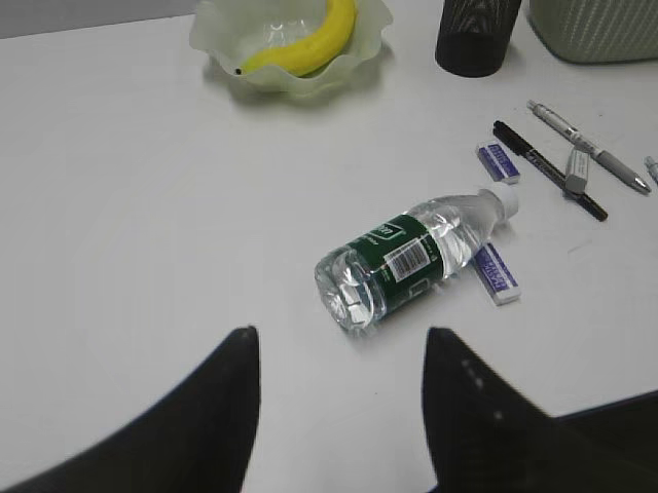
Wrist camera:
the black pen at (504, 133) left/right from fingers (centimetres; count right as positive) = 16.7
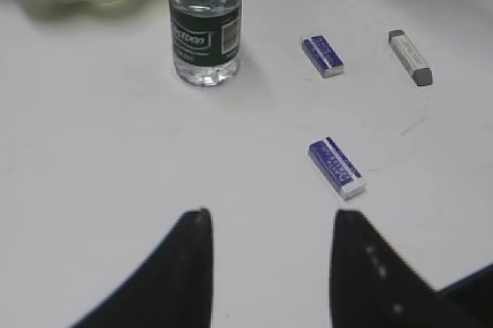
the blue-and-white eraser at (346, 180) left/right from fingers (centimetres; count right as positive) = 6.1
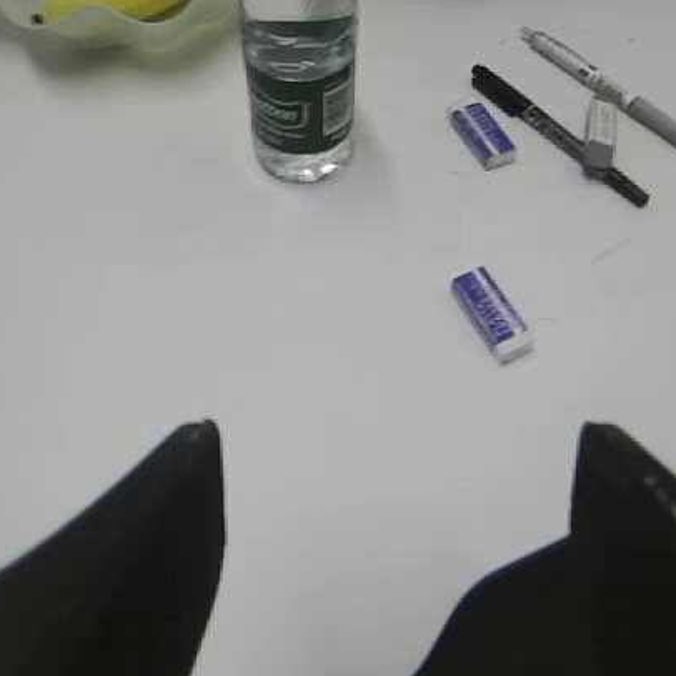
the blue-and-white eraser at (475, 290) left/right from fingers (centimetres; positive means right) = 4.5
